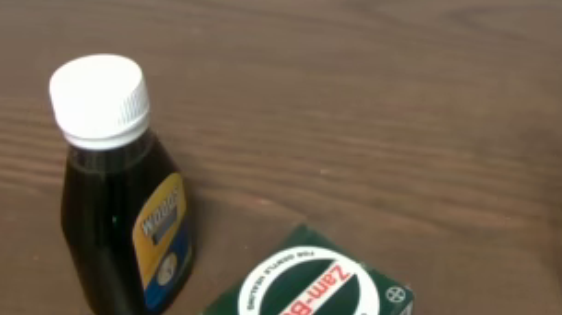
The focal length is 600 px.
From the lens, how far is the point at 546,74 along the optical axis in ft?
1.37

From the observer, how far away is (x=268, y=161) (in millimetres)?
351

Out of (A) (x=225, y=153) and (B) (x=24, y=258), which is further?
(A) (x=225, y=153)

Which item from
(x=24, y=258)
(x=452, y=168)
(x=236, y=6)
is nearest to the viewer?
(x=24, y=258)

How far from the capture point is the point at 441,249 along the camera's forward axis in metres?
0.29

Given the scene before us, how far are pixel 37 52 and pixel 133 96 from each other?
0.27 metres

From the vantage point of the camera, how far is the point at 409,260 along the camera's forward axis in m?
0.29

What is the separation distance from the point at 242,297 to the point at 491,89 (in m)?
0.25

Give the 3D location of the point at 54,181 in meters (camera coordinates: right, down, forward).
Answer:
(-0.117, 0.012, 0.342)

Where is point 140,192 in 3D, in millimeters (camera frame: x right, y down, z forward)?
(-50, 13, 232)

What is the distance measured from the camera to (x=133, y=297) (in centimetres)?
25.7

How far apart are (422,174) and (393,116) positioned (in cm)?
5.6

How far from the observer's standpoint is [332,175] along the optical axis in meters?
0.34

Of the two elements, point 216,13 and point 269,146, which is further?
point 216,13

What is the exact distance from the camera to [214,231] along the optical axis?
31.1 centimetres

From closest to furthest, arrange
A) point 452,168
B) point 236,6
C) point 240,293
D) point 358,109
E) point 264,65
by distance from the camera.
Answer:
point 240,293 → point 452,168 → point 358,109 → point 264,65 → point 236,6

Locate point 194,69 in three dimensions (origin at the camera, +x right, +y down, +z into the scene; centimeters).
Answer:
(-5.8, -6.1, 42.8)

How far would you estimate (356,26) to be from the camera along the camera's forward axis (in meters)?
0.47

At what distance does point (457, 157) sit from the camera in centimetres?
34.8

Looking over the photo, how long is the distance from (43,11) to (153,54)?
0.11m

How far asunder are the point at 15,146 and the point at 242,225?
5.70 inches

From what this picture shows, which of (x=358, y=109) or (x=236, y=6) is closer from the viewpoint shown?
(x=358, y=109)

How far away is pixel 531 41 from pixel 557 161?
15.1cm
